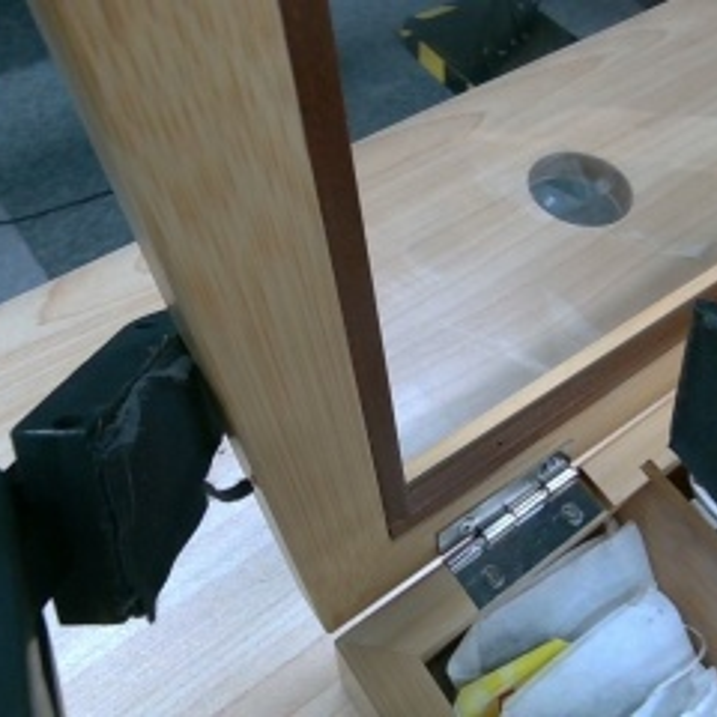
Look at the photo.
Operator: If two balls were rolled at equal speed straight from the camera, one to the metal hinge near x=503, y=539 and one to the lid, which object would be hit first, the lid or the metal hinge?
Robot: The metal hinge
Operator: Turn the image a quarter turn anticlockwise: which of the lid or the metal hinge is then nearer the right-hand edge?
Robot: The metal hinge
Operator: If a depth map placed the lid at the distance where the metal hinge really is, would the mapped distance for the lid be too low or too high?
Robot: Too low
